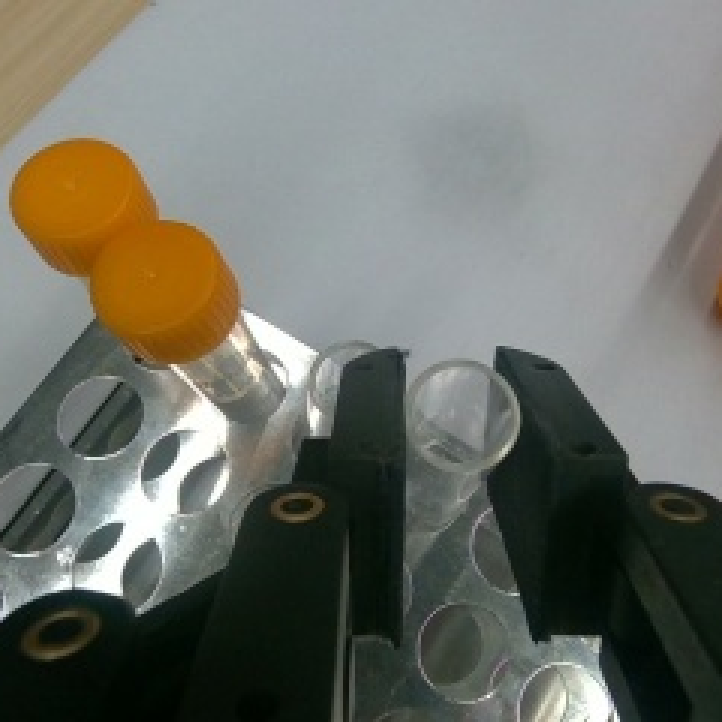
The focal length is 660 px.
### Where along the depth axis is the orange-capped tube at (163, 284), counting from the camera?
9.8 cm.

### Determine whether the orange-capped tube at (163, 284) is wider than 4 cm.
No.

